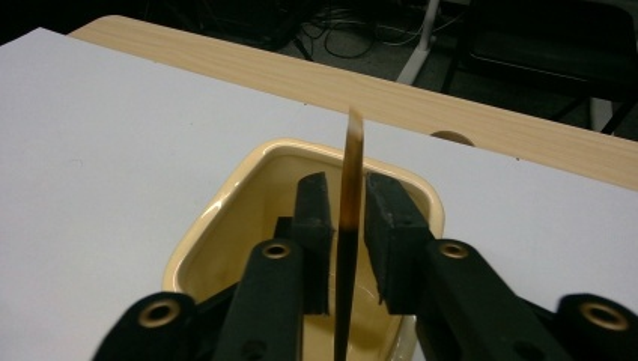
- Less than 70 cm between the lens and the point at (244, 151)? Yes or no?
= Yes.
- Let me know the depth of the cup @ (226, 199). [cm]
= 12.6
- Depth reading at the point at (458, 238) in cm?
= 23.5
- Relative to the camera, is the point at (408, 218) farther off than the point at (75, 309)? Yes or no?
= No.
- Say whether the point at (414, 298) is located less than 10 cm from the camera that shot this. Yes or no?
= Yes.
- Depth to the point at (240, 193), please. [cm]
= 13.1
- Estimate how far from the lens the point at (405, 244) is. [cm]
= 7.4
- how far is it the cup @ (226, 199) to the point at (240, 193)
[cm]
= 0.7
